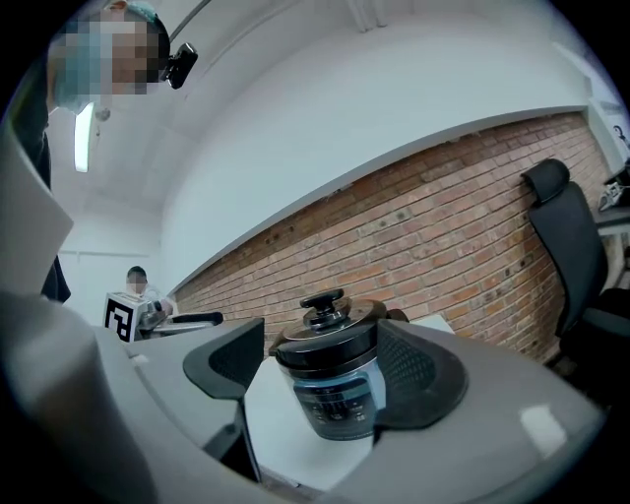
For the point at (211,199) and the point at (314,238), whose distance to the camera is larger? the point at (211,199)
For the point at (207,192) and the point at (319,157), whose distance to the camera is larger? the point at (207,192)
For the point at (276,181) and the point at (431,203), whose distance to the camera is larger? the point at (276,181)
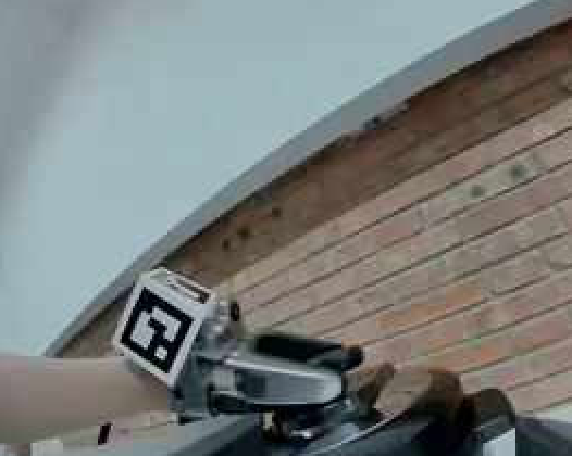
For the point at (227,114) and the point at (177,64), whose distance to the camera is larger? the point at (177,64)
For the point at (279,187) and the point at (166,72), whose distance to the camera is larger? the point at (166,72)
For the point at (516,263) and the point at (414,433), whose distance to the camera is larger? the point at (516,263)
